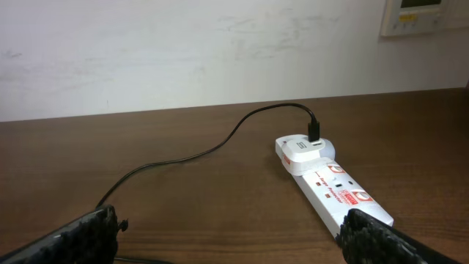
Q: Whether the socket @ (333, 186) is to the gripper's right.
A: Yes.
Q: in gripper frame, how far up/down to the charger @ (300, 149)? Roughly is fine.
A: In gripper coordinates, the vertical correction needed to align with the charger @ (300, 149) is 0.09 meters down.
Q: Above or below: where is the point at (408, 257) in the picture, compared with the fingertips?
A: In the picture, the point at (408, 257) is below the fingertips.
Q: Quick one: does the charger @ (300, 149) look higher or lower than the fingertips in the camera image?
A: In the camera image, the charger @ (300, 149) appears higher than the fingertips.
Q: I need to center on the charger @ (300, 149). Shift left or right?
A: With respect to the fingers, the charger @ (300, 149) is located on the right.
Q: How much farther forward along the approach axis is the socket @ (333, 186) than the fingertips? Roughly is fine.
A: In the gripper's forward direction, the gap from the tips to the socket @ (333, 186) measures 0.17 meters.
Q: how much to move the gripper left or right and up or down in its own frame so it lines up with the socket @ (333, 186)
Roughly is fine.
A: In the gripper's frame, pointing the fingers straight at the socket @ (333, 186) calls for a shift of 0.13 meters right and 0.12 meters down.
